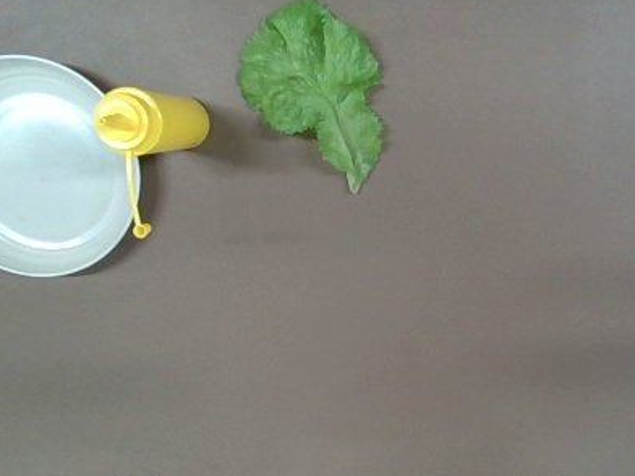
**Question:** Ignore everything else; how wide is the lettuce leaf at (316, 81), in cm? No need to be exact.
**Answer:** I'd put it at 14cm.

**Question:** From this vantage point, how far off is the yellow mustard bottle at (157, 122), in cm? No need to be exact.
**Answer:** Roughly 45cm from the viewpoint.

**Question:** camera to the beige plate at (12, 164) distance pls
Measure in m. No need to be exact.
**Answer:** Estimated at 0.59m.

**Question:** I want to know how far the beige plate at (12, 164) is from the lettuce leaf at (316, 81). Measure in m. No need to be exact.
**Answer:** Around 0.30m.

